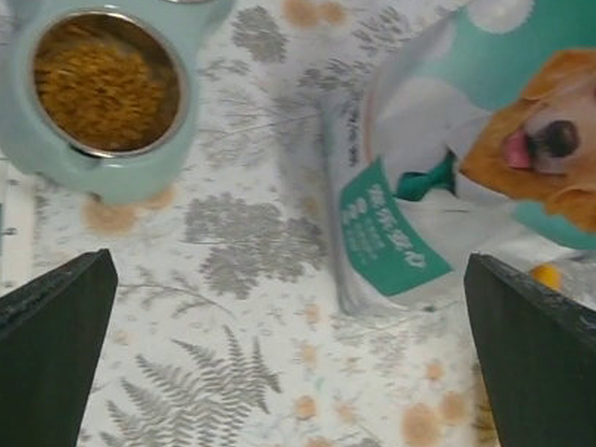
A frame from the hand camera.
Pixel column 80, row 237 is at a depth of 47.4 cm.
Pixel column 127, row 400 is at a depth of 46.1 cm.
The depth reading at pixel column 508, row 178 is 38.9 cm.
